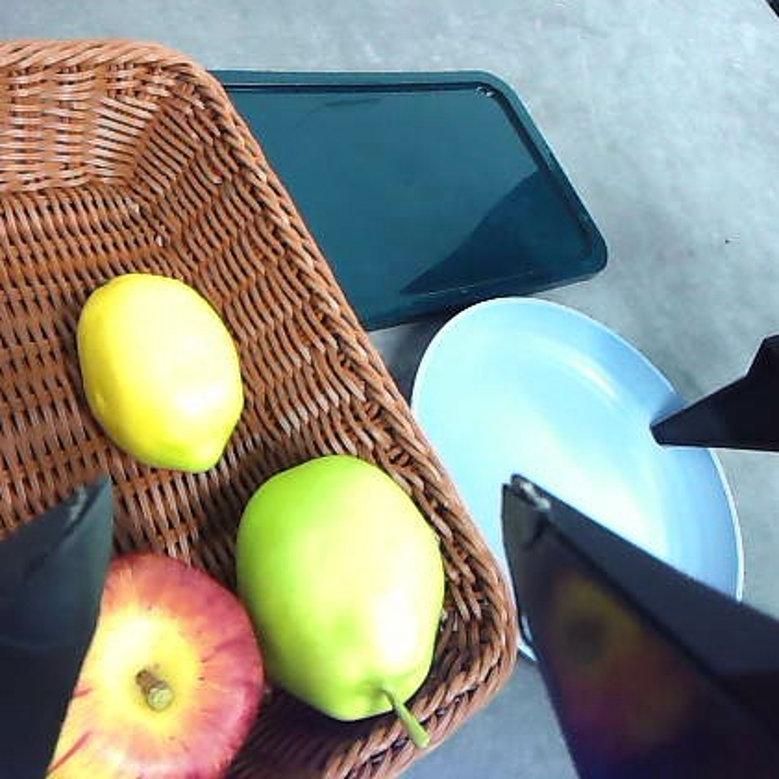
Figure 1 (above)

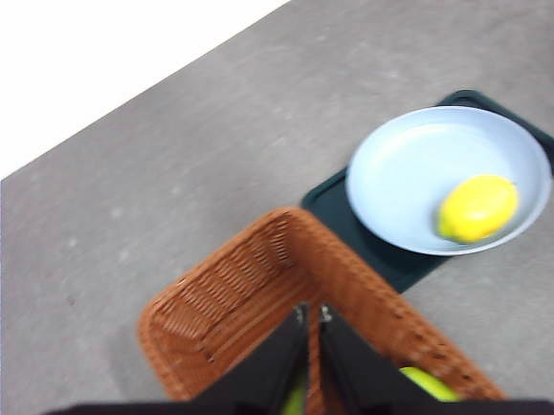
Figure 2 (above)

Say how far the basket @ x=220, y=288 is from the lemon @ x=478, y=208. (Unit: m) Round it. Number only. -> 0.26
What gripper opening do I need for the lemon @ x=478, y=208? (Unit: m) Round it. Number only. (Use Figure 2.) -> 0.08
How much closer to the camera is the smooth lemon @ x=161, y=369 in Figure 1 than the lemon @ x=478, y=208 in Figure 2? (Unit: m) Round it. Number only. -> 0.12
